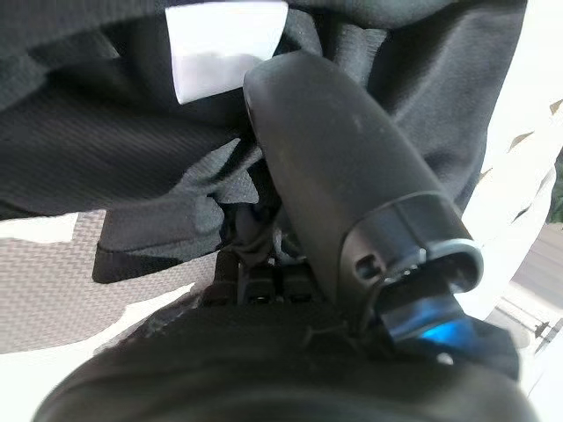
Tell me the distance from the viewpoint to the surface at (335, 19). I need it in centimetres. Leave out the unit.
10.2
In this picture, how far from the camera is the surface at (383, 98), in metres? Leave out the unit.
0.119
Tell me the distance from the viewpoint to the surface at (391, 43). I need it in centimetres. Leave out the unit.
11.5
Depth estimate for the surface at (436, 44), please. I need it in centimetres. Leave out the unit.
10.9
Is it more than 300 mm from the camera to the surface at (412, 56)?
no
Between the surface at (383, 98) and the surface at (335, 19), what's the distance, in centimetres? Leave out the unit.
3.8
